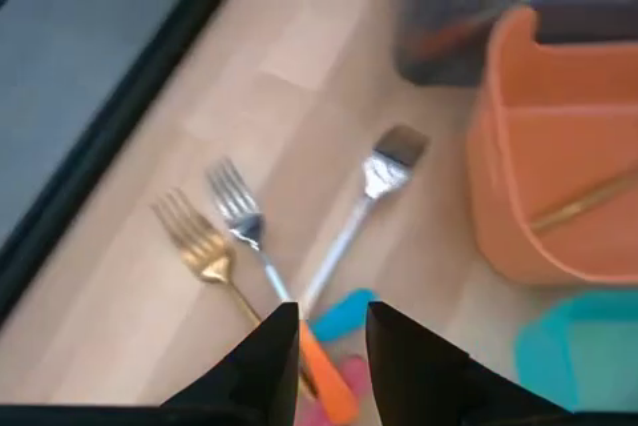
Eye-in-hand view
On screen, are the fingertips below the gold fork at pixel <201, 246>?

yes

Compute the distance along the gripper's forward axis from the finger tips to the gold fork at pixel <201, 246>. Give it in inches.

around 6.1 inches

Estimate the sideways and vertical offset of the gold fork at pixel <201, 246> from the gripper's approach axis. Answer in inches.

left: 2.6 inches / down: 1.5 inches

